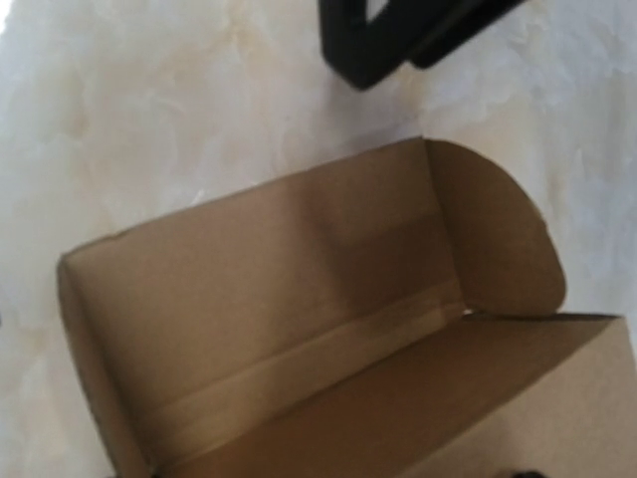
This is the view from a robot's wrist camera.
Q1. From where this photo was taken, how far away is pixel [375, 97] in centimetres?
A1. Depth: 15.7 cm.

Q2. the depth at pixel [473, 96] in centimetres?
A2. It's about 17.2 cm away.

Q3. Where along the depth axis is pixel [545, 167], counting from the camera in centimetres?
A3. Estimated at 18.3 cm.

